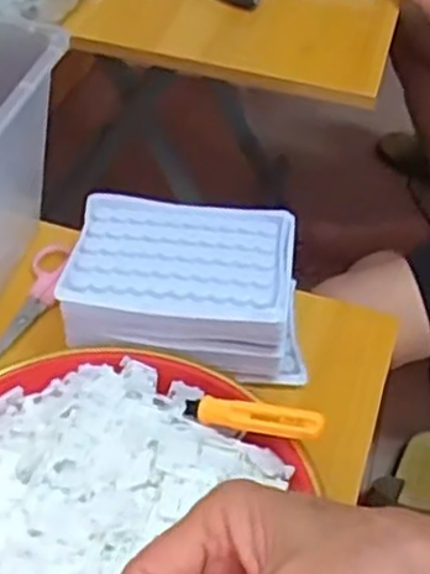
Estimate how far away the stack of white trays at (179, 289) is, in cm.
52.5
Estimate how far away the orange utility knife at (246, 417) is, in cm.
45.1
